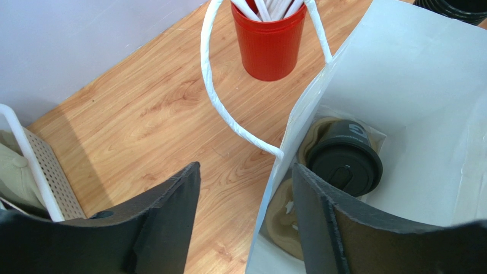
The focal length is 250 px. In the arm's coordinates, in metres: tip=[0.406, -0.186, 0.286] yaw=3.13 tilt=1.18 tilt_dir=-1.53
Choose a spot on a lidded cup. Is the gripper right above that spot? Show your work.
Lidded cup: pixel (344, 163)
Where the gripper would land: (264, 199)
Gap right in the image: about 0.103 m
Gap up in the image: about 0.036 m
Image right, in the arm's axes = (cos(yaw), sin(yaw)) = (cos(3.13), sin(3.13)) = (-1.000, 0.012)
Image up, in the arm's axes = (-sin(yaw), cos(yaw)) = (-0.012, -1.000)
Move = gap right * image right + gap up * image up = 0.103 * (-1.000, 0.012) + 0.036 * (-0.012, -1.000) = (-0.103, -0.035) m
Target = tip + move = (0.406, -0.186) + (-0.103, -0.035) = (0.303, -0.221) m
Length of the move = sqrt((-0.103)^2 + (-0.035)^2) = 0.109 m
Lined up (within 0.02 m)? 0.109 >= 0.02, so no
